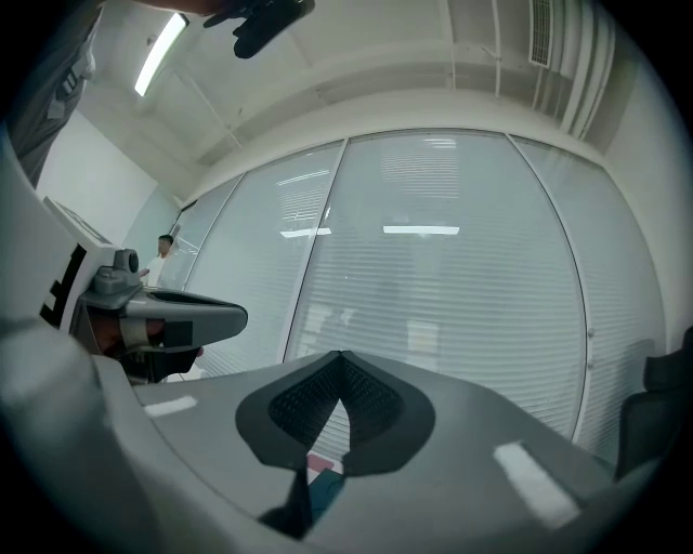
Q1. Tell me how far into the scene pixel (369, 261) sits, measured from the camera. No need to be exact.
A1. 55 cm

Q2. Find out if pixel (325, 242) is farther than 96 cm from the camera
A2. no

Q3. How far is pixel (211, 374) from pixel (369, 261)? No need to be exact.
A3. 89 cm

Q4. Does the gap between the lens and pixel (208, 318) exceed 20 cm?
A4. no

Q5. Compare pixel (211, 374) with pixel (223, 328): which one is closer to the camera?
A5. pixel (223, 328)

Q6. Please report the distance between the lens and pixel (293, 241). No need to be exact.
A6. 69 cm

